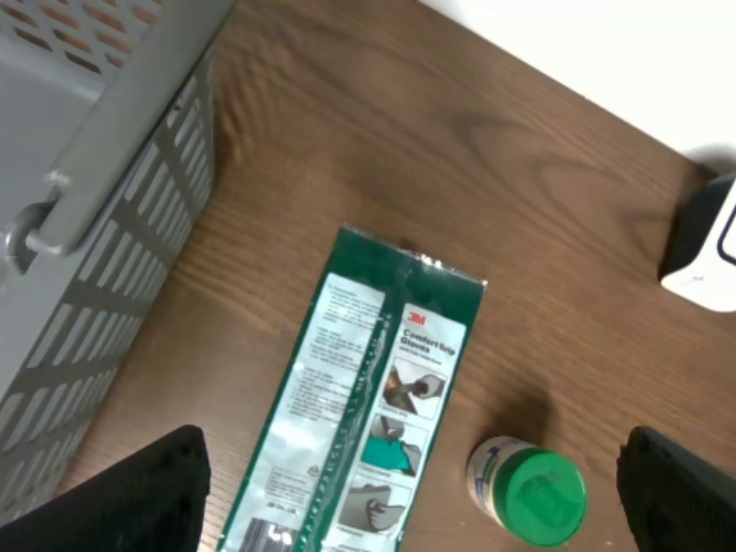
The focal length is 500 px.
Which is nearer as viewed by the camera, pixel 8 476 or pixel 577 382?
pixel 8 476

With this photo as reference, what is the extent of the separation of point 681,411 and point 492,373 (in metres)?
0.21

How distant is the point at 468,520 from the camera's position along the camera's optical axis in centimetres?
41.8

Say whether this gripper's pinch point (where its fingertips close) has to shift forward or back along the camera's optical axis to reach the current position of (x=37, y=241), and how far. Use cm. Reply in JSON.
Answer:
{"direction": "forward", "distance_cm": 4.6}

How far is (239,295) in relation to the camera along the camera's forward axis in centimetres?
41.9

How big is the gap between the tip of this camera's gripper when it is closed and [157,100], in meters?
0.13

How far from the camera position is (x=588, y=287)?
0.47 metres

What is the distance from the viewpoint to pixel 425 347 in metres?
0.42

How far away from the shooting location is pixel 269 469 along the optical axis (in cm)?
39.1

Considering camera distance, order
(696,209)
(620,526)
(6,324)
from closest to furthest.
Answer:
(6,324) < (620,526) < (696,209)

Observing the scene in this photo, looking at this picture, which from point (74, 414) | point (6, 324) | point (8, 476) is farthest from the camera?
point (74, 414)

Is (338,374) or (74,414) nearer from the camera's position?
(74,414)

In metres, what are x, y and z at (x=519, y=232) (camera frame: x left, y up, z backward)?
(-0.146, 0.042, -0.469)

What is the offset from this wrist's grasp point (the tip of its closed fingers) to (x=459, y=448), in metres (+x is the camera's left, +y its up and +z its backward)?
(-0.072, -0.116, -0.332)

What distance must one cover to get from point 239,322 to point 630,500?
362 millimetres

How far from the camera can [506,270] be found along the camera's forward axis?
1.512ft

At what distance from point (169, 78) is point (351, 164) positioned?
0.30 metres

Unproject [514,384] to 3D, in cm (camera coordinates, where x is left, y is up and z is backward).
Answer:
(-13.4, -9.9, -44.4)

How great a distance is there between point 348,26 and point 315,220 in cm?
19.3

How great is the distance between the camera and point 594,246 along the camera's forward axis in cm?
48.1

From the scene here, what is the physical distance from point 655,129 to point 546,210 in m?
0.16

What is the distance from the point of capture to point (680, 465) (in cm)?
7.2

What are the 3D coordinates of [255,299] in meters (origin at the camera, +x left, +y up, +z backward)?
(0.092, -0.020, -0.420)

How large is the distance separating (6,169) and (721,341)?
0.66m

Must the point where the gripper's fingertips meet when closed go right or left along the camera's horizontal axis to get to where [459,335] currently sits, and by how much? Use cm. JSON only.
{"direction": "right", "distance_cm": 7.3}

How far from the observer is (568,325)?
462 millimetres

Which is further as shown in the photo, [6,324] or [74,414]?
[74,414]
